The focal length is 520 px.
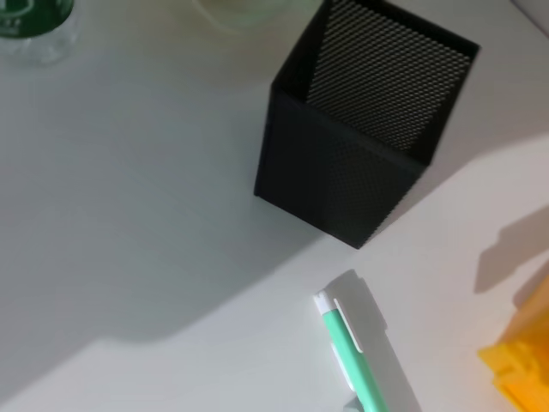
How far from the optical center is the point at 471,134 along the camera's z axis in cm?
34.8

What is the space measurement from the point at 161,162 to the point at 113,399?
0.132 meters

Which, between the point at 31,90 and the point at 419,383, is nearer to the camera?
the point at 419,383

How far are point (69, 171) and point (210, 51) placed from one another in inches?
4.78

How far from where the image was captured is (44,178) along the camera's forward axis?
0.295m

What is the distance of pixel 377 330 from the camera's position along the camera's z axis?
0.940 ft

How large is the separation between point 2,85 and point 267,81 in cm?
16.2

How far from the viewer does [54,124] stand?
31.0 cm

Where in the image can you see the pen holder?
[368,129]

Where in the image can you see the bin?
(522, 361)

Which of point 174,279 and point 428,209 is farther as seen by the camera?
point 428,209

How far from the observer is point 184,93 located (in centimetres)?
33.1

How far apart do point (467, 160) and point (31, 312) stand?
0.891ft

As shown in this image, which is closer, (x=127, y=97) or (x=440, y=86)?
(x=440, y=86)

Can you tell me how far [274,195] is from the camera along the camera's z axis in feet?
0.973

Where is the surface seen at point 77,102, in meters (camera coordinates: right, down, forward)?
(-0.123, -0.064, 0.318)

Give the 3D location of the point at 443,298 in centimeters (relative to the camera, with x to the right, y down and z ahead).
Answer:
(9.3, 5.2, 29.9)

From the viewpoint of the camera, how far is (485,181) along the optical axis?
33.5 cm

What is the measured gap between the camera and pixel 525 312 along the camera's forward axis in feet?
0.967
